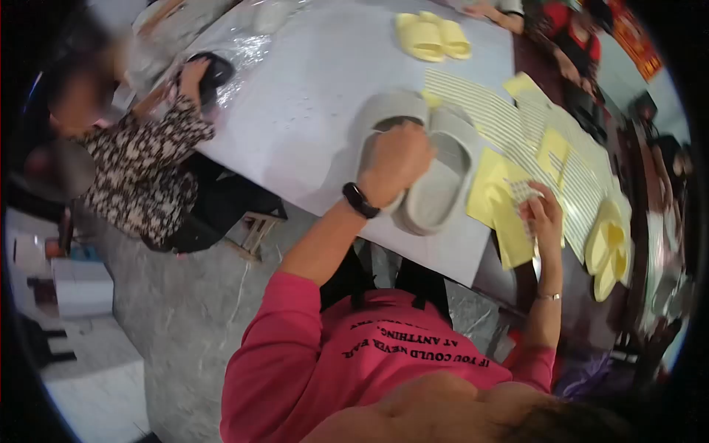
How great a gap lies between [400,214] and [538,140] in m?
0.415

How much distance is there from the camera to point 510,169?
367mm

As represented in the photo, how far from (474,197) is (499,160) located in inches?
4.32

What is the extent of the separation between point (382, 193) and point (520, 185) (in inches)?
12.23

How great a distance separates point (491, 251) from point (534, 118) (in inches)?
15.28

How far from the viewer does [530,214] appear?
309mm

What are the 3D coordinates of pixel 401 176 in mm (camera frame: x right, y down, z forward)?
(62, -64, 294)

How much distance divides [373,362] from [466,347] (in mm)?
139

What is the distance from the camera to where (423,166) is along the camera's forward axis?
1.041 ft

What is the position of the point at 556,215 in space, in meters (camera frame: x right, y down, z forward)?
(0.333, -0.015, 0.264)

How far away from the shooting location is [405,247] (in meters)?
0.355

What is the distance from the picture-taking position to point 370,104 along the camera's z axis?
387mm

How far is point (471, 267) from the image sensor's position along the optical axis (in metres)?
0.345

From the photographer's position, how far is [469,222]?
0.351 metres

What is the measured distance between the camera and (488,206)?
0.355 m

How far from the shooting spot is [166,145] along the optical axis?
296 mm

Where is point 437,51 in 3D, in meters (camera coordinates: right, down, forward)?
(0.200, -0.417, 0.402)
